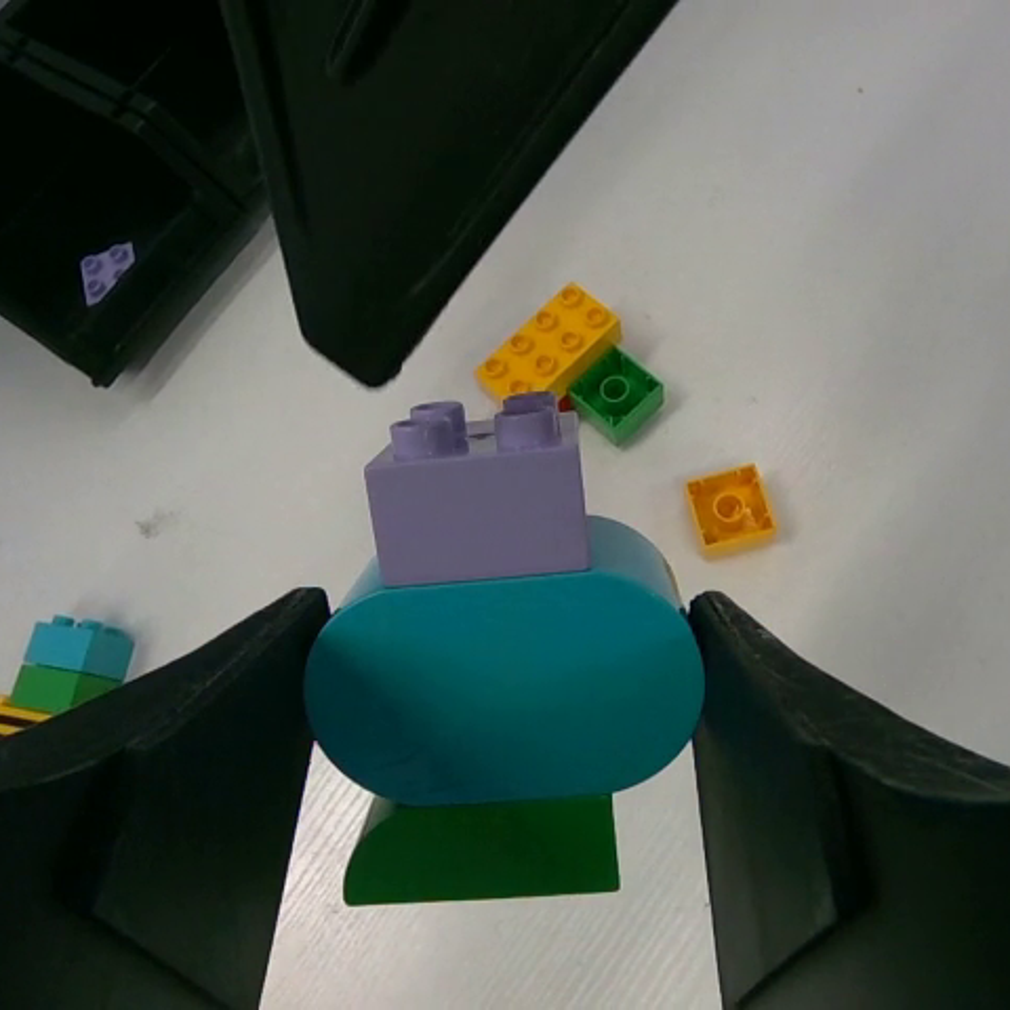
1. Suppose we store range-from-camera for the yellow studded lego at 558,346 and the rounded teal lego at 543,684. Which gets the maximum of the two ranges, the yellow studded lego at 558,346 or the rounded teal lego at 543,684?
The yellow studded lego
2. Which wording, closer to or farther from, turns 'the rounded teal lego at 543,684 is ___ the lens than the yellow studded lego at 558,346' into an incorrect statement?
Farther from
